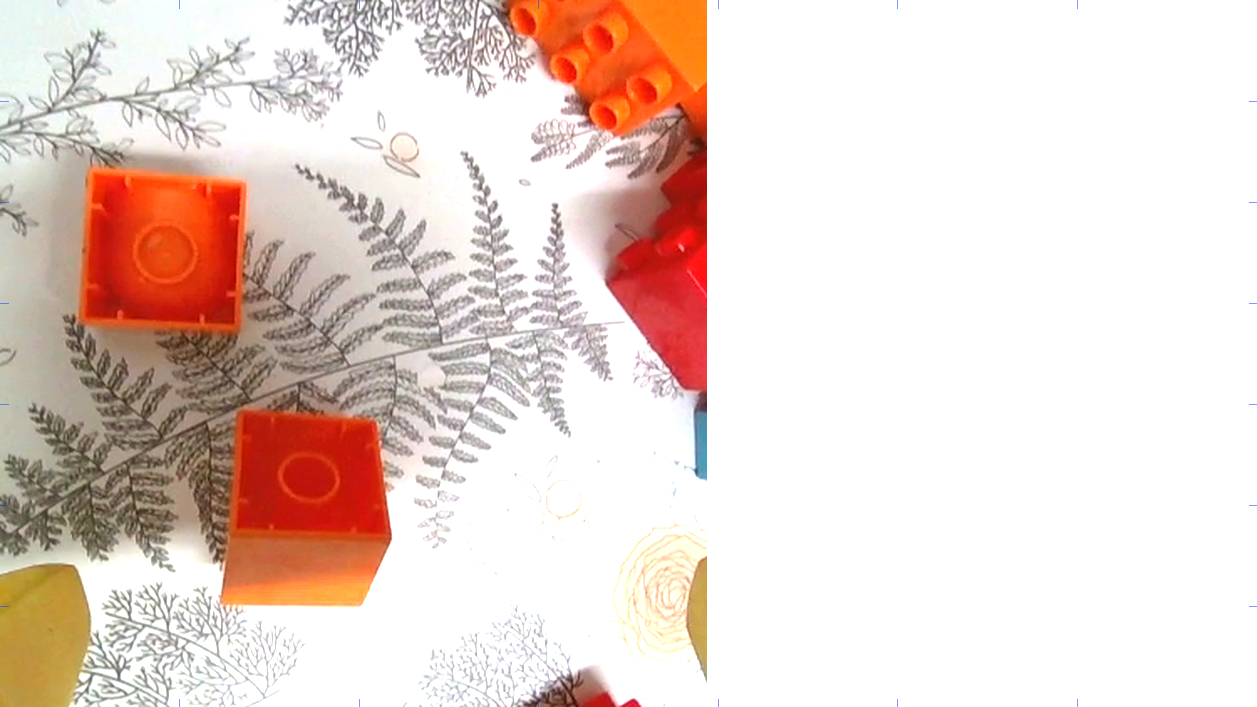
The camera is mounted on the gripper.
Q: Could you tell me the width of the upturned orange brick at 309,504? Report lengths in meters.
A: roughly 0.031 m
